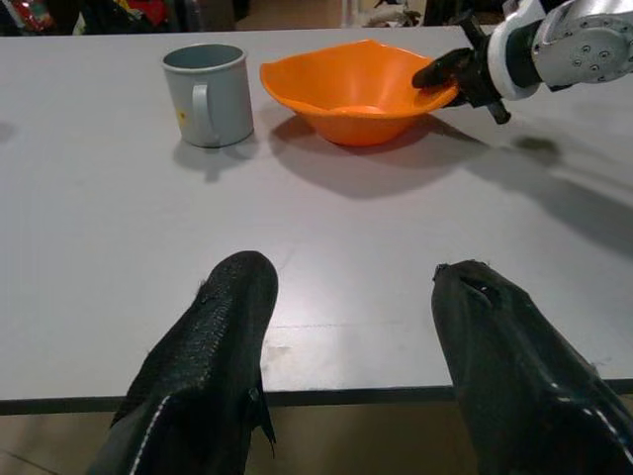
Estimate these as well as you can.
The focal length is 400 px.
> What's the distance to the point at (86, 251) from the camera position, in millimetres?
302 millimetres
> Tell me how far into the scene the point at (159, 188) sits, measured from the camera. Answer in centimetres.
36.3 centimetres
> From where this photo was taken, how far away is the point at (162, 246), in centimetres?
30.5 centimetres
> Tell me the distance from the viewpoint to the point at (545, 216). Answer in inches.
12.7 inches
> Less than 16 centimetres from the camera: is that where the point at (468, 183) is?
no
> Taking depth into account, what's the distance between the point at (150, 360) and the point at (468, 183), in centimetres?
34.5 centimetres
